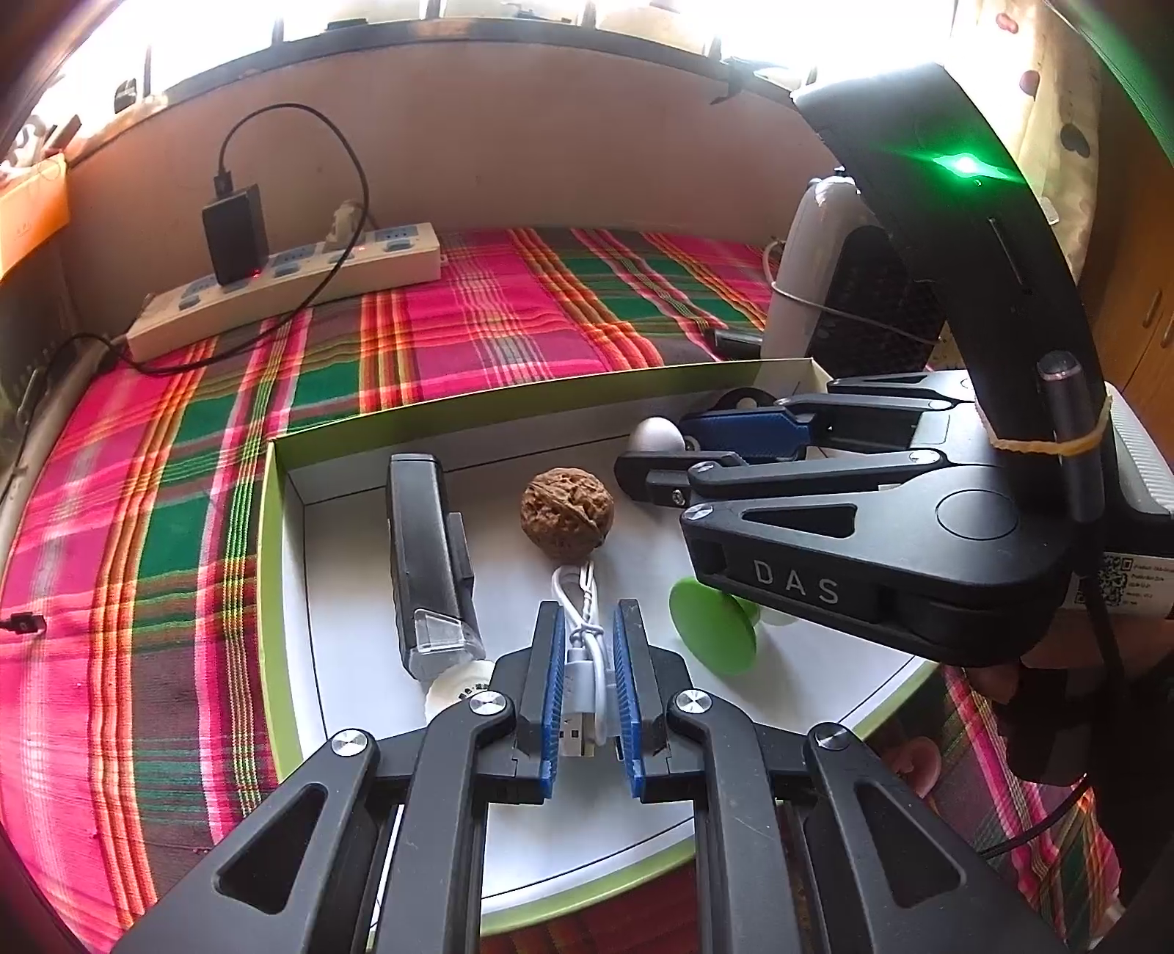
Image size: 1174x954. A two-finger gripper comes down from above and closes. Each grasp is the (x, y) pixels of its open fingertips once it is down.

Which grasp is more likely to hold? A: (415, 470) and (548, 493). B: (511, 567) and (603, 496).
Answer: B

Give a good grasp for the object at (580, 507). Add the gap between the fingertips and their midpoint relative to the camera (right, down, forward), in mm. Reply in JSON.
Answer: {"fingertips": [[489, 521], [636, 546]], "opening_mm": 50, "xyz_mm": [-8, 12, 151]}

